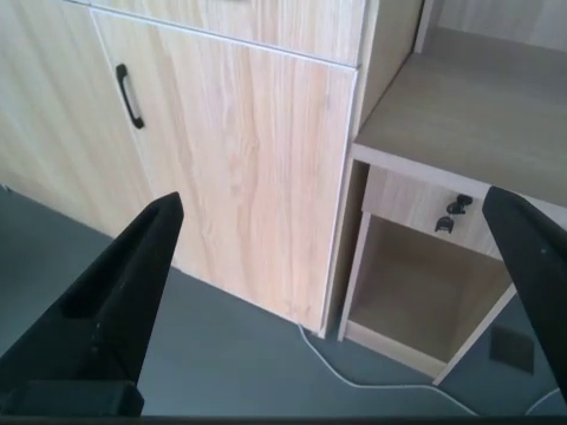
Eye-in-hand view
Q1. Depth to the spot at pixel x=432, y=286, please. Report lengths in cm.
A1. 97.0 cm, roughly.

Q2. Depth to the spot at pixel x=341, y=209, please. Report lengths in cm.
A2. 63.3 cm, roughly.

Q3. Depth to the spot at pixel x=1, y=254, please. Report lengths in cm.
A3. 117.7 cm, roughly.

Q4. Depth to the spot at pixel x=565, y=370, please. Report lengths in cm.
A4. 8.7 cm, roughly.

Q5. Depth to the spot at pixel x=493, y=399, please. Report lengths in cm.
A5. 92.7 cm, roughly.

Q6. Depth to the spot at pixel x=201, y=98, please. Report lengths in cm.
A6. 60.3 cm, roughly.

